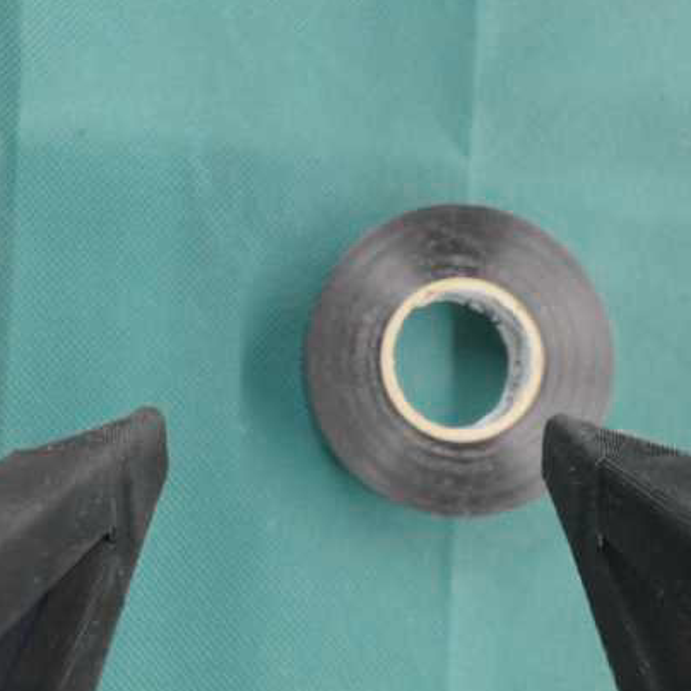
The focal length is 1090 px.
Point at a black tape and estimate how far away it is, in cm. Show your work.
Pixel: (488, 255)
Opposite edges: (358, 476), (553, 241)
Apparent size = √((553 - 358)² + (476 - 241)²) = 305 px
Real size ≈ 7.0 cm
Distance = focal length × real size / apparent size = 1090 × 7.0 / 305 = 25.0 cm
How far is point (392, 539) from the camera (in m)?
0.259
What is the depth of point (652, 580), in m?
0.124
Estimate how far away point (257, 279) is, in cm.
26.0
